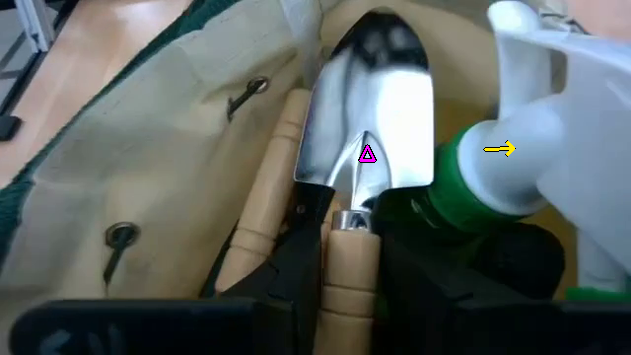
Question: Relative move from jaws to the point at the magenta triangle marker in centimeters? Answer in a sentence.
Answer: I can touch the point at the magenta triangle marker with my fingertips by moving 0.6 cm right, 2.8 cm up and 0.4 cm forward.

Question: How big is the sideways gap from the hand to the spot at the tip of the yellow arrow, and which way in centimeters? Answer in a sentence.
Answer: Measured sideways from the fingers, the position of the spot at the tip of the yellow arrow is 4.2 cm right.

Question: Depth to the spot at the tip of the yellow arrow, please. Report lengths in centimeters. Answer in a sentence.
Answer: The estimated depth of the spot at the tip of the yellow arrow from the camera is 8.5 cm.

